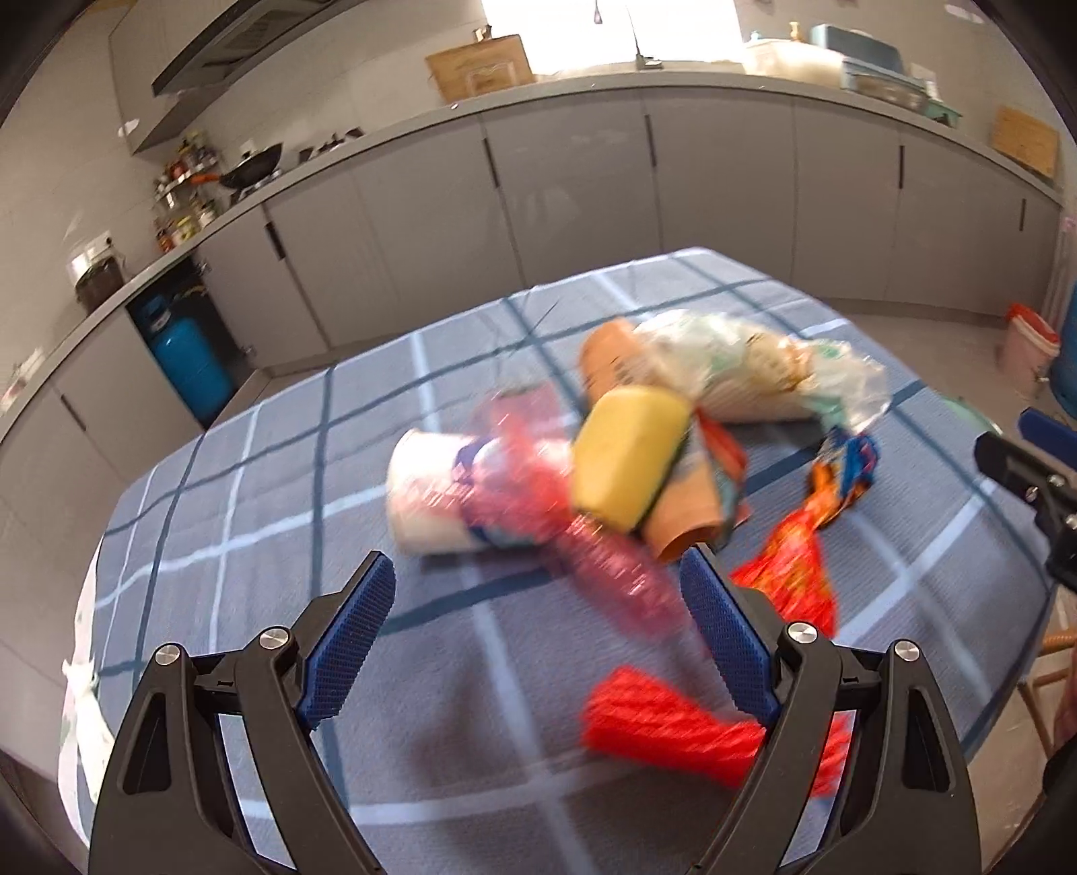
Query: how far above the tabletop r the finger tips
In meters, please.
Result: 0.078 metres
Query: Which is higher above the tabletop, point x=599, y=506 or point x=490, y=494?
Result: point x=490, y=494
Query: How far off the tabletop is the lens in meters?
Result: 0.193 metres
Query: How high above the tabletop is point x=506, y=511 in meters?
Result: 0.055 metres
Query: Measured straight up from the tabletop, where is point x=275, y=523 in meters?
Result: 0.000 metres
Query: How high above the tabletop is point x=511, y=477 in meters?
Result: 0.064 metres
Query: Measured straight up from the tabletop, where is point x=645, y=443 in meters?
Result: 0.049 metres
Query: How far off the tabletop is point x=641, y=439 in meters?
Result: 0.051 metres
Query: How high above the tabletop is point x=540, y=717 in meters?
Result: 0.000 metres
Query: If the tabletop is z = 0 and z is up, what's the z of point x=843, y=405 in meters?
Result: 0.039 metres
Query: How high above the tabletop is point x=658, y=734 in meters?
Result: 0.033 metres
